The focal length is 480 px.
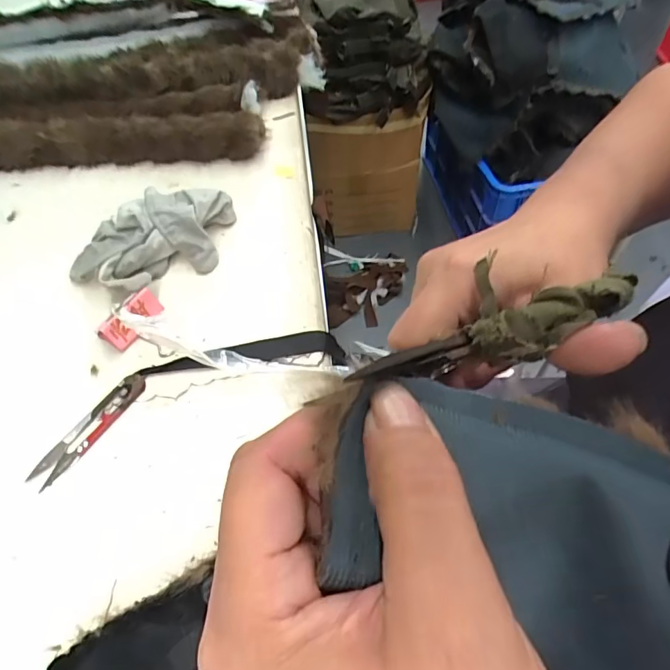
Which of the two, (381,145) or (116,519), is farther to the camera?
(381,145)

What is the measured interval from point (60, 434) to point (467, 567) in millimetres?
349

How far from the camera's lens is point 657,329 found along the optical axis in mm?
223

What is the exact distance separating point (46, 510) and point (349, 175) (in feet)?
3.893

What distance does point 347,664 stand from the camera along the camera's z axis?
93 millimetres

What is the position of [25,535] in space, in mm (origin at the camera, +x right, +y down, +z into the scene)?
(-205, 133, 320)

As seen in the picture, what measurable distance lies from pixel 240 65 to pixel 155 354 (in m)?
0.368

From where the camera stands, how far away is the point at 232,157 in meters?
0.517

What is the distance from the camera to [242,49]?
0.574 meters

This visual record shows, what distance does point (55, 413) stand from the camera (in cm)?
37.1

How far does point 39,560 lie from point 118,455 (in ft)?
0.253

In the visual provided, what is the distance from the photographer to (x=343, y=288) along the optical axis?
137.2 centimetres

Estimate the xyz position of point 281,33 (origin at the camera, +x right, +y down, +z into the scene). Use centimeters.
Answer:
(-6.7, -38.0, 60.8)

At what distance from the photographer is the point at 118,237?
421 millimetres

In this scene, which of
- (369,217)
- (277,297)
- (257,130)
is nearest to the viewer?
(277,297)

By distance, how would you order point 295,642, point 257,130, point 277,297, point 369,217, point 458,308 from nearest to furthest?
point 295,642 → point 458,308 → point 277,297 → point 257,130 → point 369,217

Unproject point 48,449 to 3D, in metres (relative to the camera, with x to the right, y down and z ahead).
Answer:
(-0.209, 0.084, 0.351)

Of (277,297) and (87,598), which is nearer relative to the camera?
(87,598)

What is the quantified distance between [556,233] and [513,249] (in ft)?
0.089

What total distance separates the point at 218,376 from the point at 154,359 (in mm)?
60

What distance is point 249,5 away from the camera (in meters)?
0.596

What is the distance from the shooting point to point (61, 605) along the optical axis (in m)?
0.296

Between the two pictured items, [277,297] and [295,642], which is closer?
[295,642]
